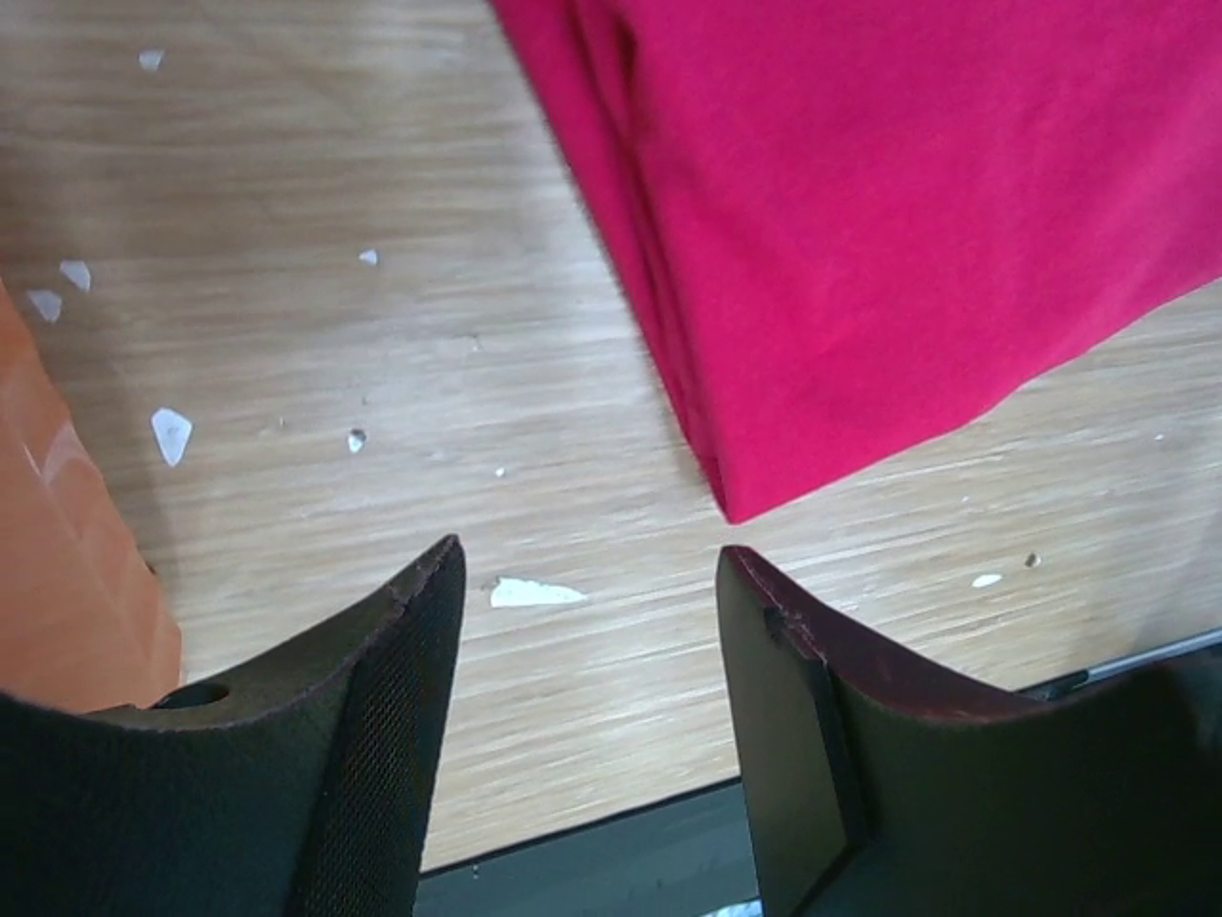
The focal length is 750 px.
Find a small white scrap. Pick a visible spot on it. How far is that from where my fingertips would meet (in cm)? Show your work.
Where the fingertips would meet: at (595, 554), depth: about 14.9 cm
Small white scrap: at (172, 428), depth: about 19.7 cm
Ahead = object depth - fingertip depth = 19.7 - 14.9 = 4.8 cm
Right of the fingertips: about -11.3 cm
Down from the fingertips: about -2.7 cm
Distance = sqrt(ahead^2 + right^2 + down^2) = sqrt(4.8^2 + (-11.3)^2 + (-2.7)^2) = 12.6 cm
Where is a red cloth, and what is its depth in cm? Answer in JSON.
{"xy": [871, 211], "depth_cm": 21.6}
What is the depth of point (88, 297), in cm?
17.6
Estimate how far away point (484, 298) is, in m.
0.209
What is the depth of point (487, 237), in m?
0.201
